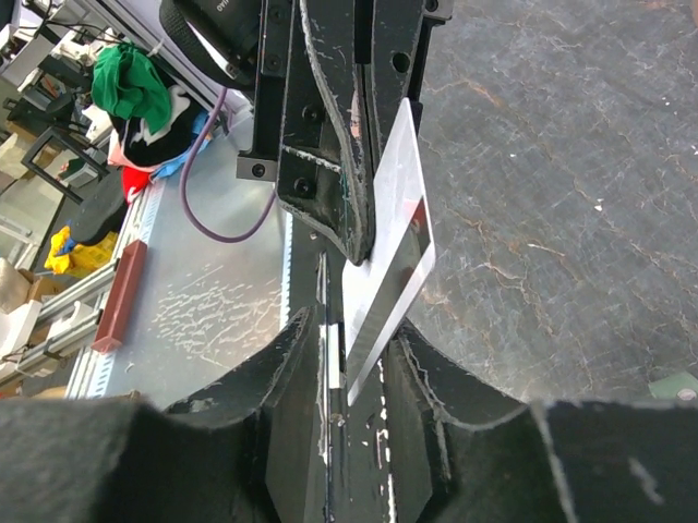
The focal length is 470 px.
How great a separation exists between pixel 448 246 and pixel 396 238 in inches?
13.48

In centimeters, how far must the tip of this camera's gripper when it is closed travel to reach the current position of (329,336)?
33.9

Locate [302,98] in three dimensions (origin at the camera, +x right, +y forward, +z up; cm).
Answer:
(-1.9, 19.1, 6.6)

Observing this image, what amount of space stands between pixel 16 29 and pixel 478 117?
0.693 meters

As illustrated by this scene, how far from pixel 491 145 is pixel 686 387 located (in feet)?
0.971

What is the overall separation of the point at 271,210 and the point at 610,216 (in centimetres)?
43.4

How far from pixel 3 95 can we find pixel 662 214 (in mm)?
5456

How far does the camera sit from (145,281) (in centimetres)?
78.3

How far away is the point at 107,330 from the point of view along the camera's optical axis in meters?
0.724

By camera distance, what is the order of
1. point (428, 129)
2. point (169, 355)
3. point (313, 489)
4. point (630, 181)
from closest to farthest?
point (630, 181)
point (313, 489)
point (428, 129)
point (169, 355)

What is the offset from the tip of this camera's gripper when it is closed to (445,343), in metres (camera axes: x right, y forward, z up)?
(0.083, 0.253, -0.053)

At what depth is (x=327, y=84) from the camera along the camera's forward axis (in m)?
0.161

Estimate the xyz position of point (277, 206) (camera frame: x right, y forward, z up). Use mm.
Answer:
(-99, 659, 77)

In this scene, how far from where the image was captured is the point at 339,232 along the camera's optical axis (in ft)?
0.516

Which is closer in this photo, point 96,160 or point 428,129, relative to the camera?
point 428,129

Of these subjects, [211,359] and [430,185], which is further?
[211,359]

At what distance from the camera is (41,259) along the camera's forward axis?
388.1 cm

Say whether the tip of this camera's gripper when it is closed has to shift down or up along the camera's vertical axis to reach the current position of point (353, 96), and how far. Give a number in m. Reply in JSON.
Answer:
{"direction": "up", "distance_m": 0.074}

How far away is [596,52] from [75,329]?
842mm

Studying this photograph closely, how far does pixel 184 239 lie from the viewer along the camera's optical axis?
77.7 centimetres

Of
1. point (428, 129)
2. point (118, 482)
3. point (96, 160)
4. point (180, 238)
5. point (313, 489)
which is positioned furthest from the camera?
point (96, 160)

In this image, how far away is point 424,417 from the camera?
0.066m

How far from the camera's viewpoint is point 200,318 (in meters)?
0.634

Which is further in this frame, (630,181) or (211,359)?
(211,359)

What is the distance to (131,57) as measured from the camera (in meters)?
0.845

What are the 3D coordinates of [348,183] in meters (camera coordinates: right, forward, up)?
(0.000, 0.147, 0.024)

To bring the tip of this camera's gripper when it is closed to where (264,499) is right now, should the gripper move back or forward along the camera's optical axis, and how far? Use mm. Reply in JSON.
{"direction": "back", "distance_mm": 88}
